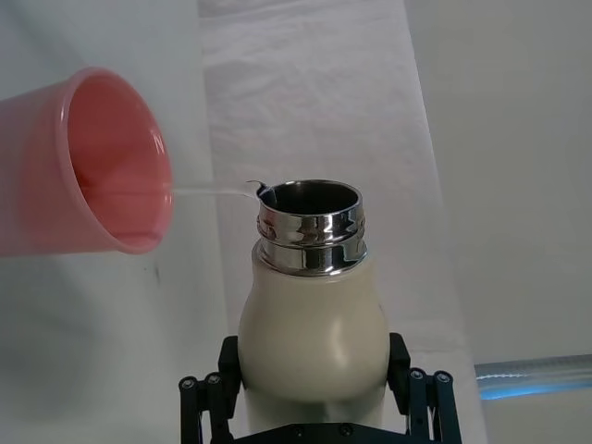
far object the surface at (117, 95) vs the surface at (126, 400) = the surface at (126, 400)
depth of the surface at (504, 326) = 70.3 centimetres
the surface at (475, 69) depth value = 79.8 centimetres
distance the surface at (475, 69) to the surface at (322, 141) = 49.5 centimetres
the surface at (117, 95) distance from the surface at (504, 326) = 77.2 centimetres
lens-to-surface at (322, 141) distance = 53.6 centimetres
the surface at (460, 203) ↔ the surface at (126, 400) distance = 70.9 centimetres
